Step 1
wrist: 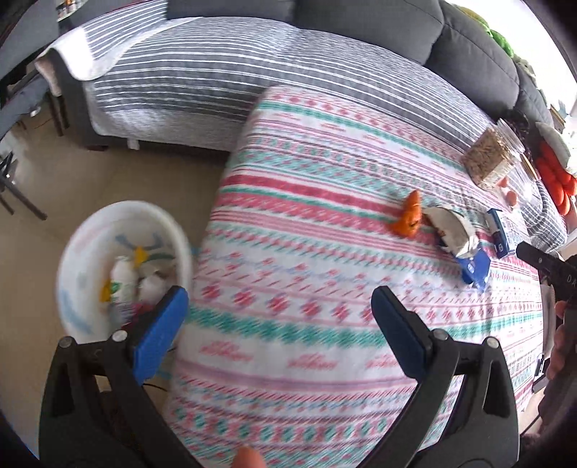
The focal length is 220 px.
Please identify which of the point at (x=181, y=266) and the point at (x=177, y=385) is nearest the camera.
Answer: the point at (x=177, y=385)
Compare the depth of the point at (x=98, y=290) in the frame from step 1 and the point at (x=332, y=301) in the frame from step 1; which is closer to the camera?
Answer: the point at (x=332, y=301) in the frame from step 1
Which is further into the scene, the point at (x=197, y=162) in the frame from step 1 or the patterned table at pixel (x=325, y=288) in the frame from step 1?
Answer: the point at (x=197, y=162) in the frame from step 1
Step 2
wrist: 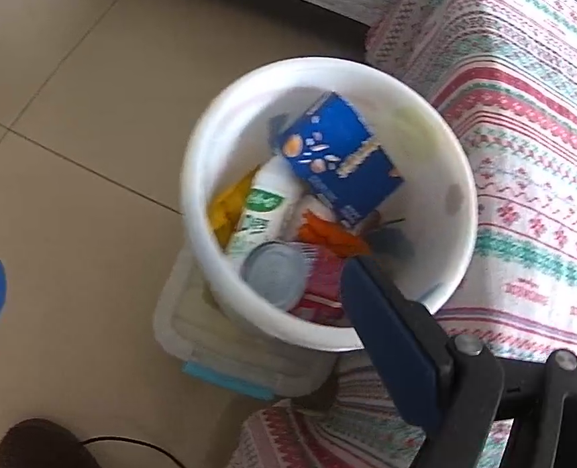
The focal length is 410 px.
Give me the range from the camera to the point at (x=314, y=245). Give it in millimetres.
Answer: 284 millimeters
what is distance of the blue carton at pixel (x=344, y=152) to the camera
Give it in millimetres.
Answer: 282 millimeters
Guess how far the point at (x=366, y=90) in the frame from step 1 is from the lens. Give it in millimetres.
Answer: 350 millimeters
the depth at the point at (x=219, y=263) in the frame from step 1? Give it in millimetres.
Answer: 188 millimeters
